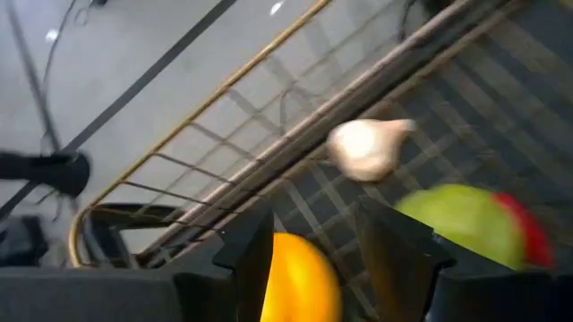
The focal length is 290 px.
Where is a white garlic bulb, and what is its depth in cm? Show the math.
Position in the image: (364, 139)
Opposite edges: (371, 119), (371, 181)
Span in pixels = 181 - 119 = 62 px
Actual span ~ 4.9 cm
Distance = focal length * actual span / span in pixels = 290 * 4.9 / 62 = 22.9 cm
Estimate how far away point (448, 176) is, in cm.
22.3
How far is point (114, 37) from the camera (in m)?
1.770
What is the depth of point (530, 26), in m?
0.221
